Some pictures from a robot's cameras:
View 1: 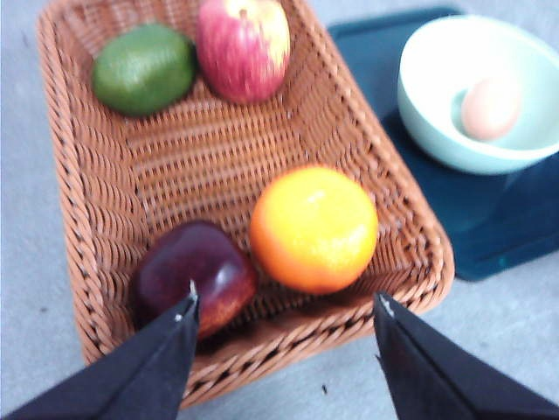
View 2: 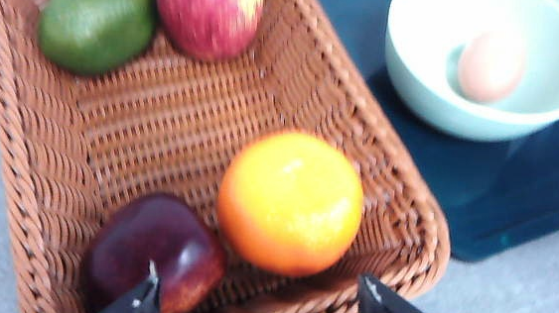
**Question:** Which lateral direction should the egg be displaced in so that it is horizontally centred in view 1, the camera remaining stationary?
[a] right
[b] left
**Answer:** b

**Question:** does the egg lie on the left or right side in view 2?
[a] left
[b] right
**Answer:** b

